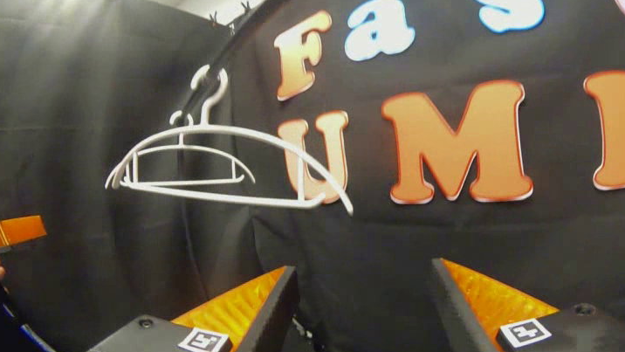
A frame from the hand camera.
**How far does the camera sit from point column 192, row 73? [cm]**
Approximately 116.1 cm.

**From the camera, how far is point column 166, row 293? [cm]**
89.8 cm, roughly.

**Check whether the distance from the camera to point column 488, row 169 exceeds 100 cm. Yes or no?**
No

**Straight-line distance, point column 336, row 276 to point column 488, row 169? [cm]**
They're about 66.1 cm apart.

